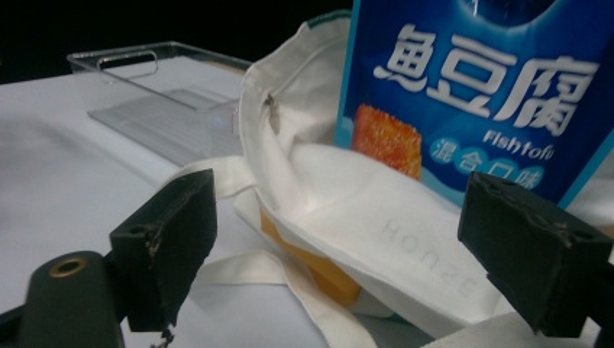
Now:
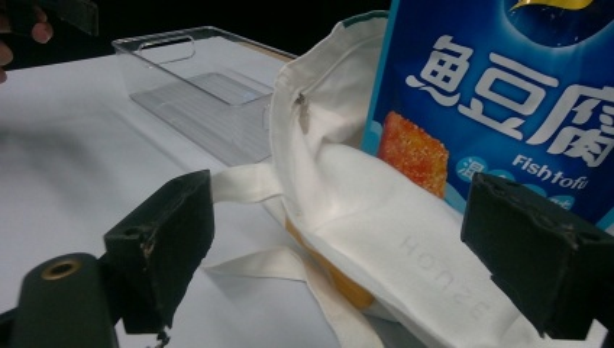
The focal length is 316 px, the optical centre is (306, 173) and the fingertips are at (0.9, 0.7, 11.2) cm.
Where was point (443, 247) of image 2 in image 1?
[426, 227]
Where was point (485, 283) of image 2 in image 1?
[471, 260]
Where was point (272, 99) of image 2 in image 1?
[241, 99]
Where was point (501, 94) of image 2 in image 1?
[466, 74]
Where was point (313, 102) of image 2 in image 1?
[282, 103]
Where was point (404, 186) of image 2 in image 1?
[381, 173]
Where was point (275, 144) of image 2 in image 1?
[246, 140]
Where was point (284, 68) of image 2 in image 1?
[251, 69]
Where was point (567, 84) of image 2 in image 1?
[525, 59]
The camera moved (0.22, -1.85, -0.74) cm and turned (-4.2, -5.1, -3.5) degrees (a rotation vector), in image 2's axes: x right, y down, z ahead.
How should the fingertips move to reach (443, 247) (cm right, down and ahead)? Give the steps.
Same point in image 1: (426, 227)
Lens distortion: small
Without the rotation = (426, 227) rotated by (4.2, 5.1, 3.5) degrees = (455, 213)
Disparity in y = 213 - 247 = -34 px
Pixels from centre = 213 - 173 = 40 px
Depth = (focal length * move down - pixels from centre * move ahead) / disparity = (316 * (-1.85) - 40 * (-0.74)) / (-34) = (-584.6 - (-29.6)) / (-34) = -555 / (-34) = 16.3 cm
Right of the camera = (x - centre x) * depth / focal length = (443 - 306) * 16.3 / 316 = 7.1 cm
Down from the camera = (y - centre y) * depth / focal length = (247 - 173) * 16.3 / 316 = 3.8 cm
From the fingertips = (right, down, depth) - fingertips = (7.1, 3.8, 16.3) - (0.9, 0.7, 11.2) = (6.2, 3.1, 5.1) cm
Between the fingers? no
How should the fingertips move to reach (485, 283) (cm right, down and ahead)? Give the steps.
Same point in image 1: (471, 260)
Lens distortion: small
Without the rotation = (471, 260) rotated by (4.2, 5.1, 3.5) degrees = (500, 250)
Disparity in y = 250 - 283 = -33 px
Pixels from centre = 250 - 173 = 77 px
Depth = (focal length * move down - pixels from centre * move ahead) / disparity = (316 * (-1.85) - 77 * (-0.74)) / (-33) = (-584.6 - (-56.98)) / (-33) = -527.62 / (-33) = 16.0 cm
Right of the camera = (x - centre x) * depth / focal length = (485 - 306) * 16.0 / 316 = 9.1 cm
Down from the camera = (y - centre y) * depth / focal length = (283 - 173) * 16.0 / 316 = 5.6 cm
From the fingertips = (right, down, depth) - fingertips = (9.1, 5.6, 16.0) - (0.9, 0.7, 11.2) = (8.2, 4.9, 4.8) cm
Between the fingers? no
